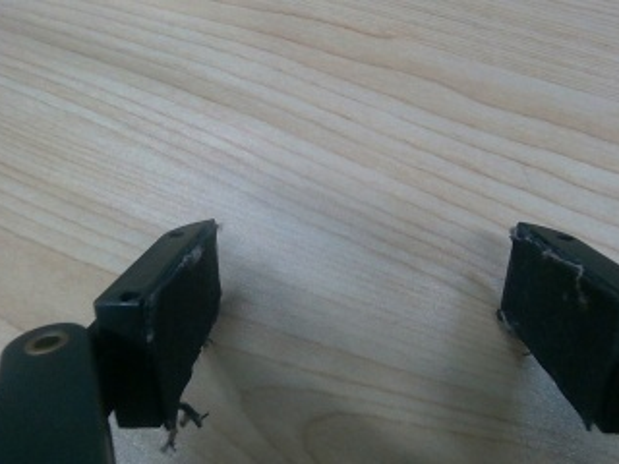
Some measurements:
How far does the spot at pixel column 316, row 213 lie from the point of view of this shot?
Close to 12 cm.
How far does the spot at pixel column 532, row 99 lie from the point of view of this shot?
Close to 14 cm.
How far does the spot at pixel column 314, row 254 lie from the point of view of this shot?
Close to 11 cm.
How far does the spot at pixel column 343, row 285 lie from the point of view of this shot?
Close to 11 cm.
How far does the spot at pixel column 264, row 68 lie from the point of view of this shot?
Close to 15 cm.
How far does the spot at pixel column 434, row 285 lie from the point of view of this shot?
Close to 11 cm.
